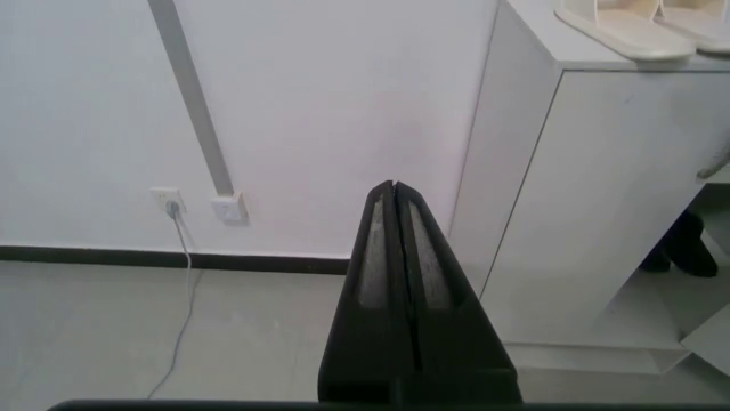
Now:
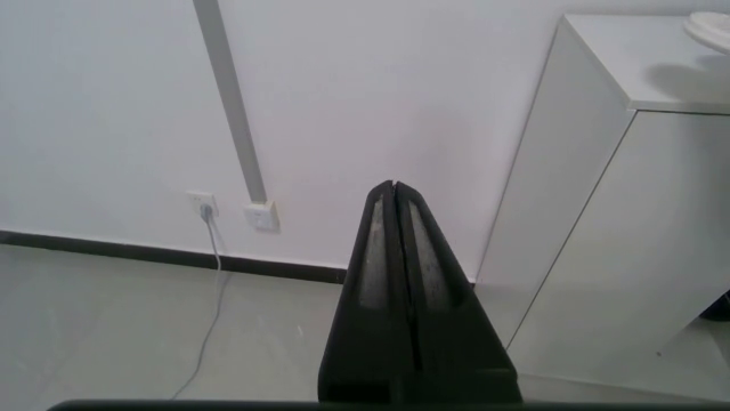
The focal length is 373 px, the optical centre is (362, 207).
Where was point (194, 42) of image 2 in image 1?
[150, 34]
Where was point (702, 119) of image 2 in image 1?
[619, 78]
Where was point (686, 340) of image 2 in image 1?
[635, 297]
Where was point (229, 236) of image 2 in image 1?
[198, 232]
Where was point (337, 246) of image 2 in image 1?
[310, 234]
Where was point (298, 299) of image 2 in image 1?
[271, 291]
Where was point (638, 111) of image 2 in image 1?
[564, 71]
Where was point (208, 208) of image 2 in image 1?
[174, 204]
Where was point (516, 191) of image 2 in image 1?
[472, 165]
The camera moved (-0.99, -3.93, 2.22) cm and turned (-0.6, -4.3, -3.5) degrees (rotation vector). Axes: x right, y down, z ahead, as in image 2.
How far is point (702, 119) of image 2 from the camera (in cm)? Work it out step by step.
Match in image 1: (619, 78)
Lens distortion: small
Without the rotation = (619, 78) rotated by (0.6, 4.3, 3.5) degrees = (672, 84)
Disparity in y = 84 - 119 = -35 px
Pixels from centre = 84 - 207 = -123 px
Depth = (focal length · move down - pixels from centre · move ahead) / disparity = (373 · (-3.93) - (-123) · 2.22) / (-35) = (-1465.89 - (-273.06)) / (-35) = -1192.83 / (-35) = 34.1 cm
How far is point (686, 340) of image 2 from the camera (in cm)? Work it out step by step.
Match in image 1: (635, 297)
Lens distortion: small
Without the rotation = (635, 297) rotated by (0.6, 4.3, 3.5) degrees = (673, 316)
Disparity in y = 316 - 340 = -24 px
Pixels from centre = 316 - 207 = 109 px
Depth = (focal length · move down - pixels from centre · move ahead) / disparity = (373 · (-3.93) - 109 · 2.22) / (-24) = (-1465.89 - 241.98) / (-24) = -1707.87 / (-24) = 71.2 cm
